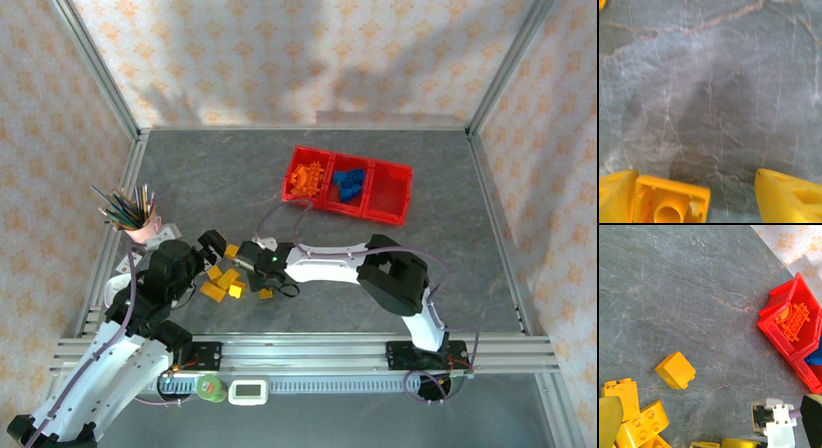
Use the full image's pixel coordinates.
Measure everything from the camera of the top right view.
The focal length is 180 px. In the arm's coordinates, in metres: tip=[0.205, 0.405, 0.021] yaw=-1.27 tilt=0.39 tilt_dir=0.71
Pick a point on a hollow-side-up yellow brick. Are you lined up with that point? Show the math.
Hollow-side-up yellow brick: at (669, 204)
Going straight down, the gripper lands at: (697, 178)
Error right in the image ≈ -0.011 m
Error up in the image ≈ -0.005 m
Image right, in the arm's axes = (cos(yaw), sin(yaw)) = (cos(-1.27), sin(-1.27)) = (0.296, -0.955)
Image up, in the arm's axes = (-sin(yaw), cos(yaw)) = (0.955, 0.296)
Move = error right × image right + error up × image up = -0.011 × (0.296, -0.955) + (-0.005) × (0.955, 0.296) = (-0.008, 0.009) m
Goal = tip + move = (0.205, 0.405) + (-0.008, 0.009) = (0.197, 0.414) m
Length of the move = √((-0.008)² + 0.009²) = 0.012 m
Lined up (within 0.02 m)? 0.012 < 0.02, so yes
